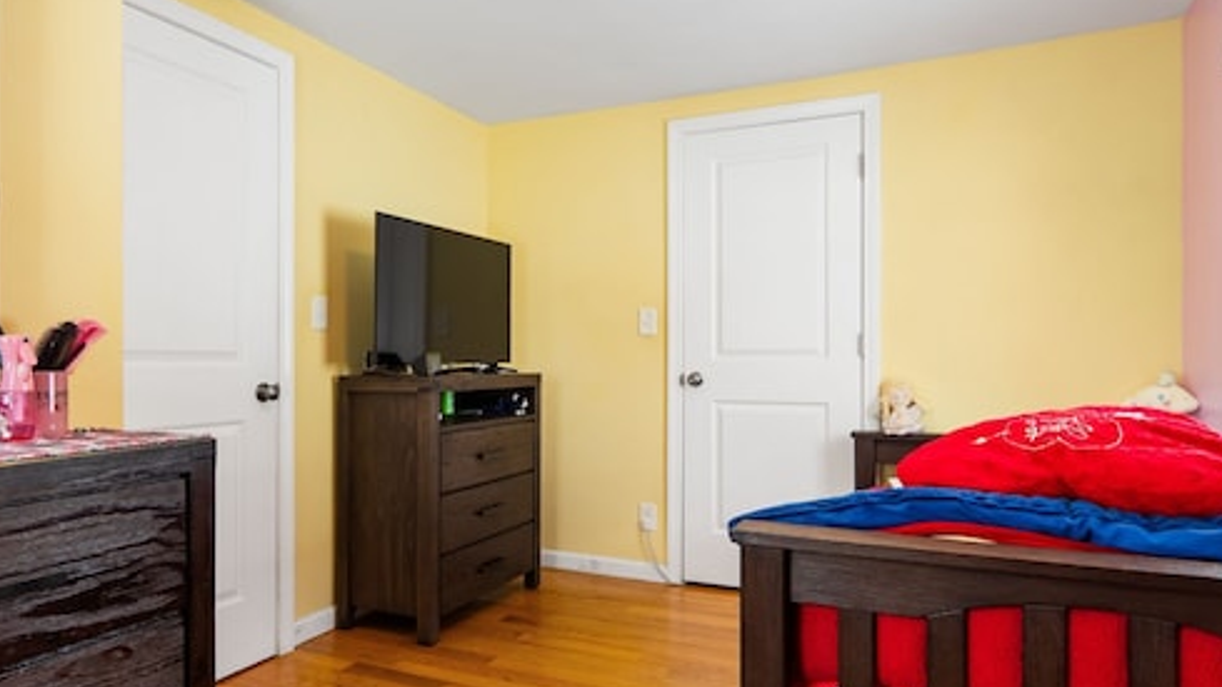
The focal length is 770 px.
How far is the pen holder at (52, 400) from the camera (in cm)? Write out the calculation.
Edge pixels: (52, 370), (52, 438)
True size ≈ 12.5 cm
Size in the image = 438 - 370 = 68 px
Depth = focal length · true size / size in the image = 770 · 12.5 / 68 = 141.5 cm
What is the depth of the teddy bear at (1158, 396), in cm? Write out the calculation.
Edge pixels: (1130, 397), (1199, 409)
True size ≈ 23.9 cm
Size in the image = √((1199 - 1130)² + (409 - 397)²) = 70 px
Depth = focal length · true size / size in the image = 770 · 23.9 / 70 = 262.9 cm
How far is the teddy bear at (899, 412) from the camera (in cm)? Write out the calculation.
Edge pixels: (899, 383), (899, 434)
True size ≈ 20.3 cm
Size in the image = 434 - 383 = 51 px
Depth = focal length · true size / size in the image = 770 · 20.3 / 51 = 306.5 cm
